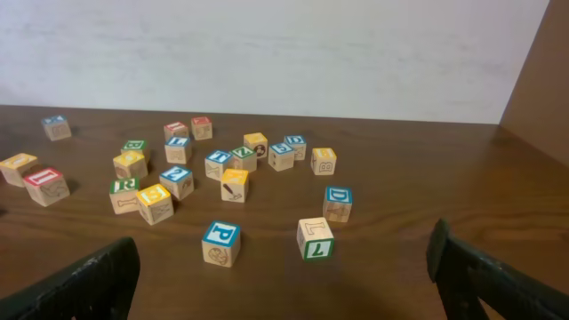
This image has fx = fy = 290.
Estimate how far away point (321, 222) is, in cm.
30.3
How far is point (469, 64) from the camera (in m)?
0.60
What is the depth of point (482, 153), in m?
0.54
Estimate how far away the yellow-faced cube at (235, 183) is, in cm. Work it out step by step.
Real size ≈ 4.1 cm
Edges: (235, 169), (235, 201)
Size in the image = 201 - 169 = 32 px
Depth = focal length * real size / size in the image = 290 * 4.1 / 32 = 37.2 cm
